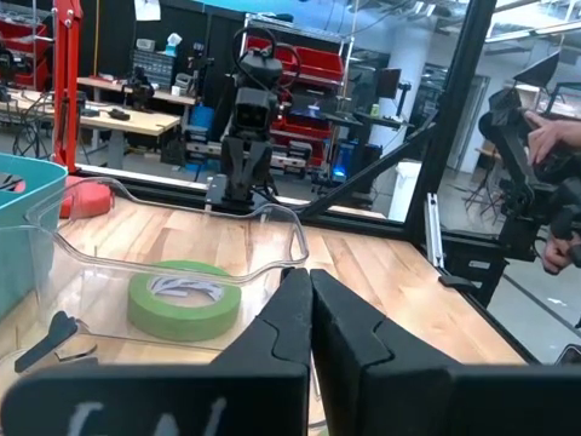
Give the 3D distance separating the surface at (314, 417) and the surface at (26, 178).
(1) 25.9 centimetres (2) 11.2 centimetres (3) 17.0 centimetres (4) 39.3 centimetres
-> 4
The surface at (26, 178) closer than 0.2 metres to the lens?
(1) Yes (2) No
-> 2
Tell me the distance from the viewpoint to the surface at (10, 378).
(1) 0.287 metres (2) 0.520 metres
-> 1
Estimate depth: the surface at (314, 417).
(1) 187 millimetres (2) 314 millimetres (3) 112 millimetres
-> 2
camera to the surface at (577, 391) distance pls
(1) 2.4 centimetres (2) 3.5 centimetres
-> 2
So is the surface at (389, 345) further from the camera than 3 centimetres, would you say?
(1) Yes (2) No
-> 1
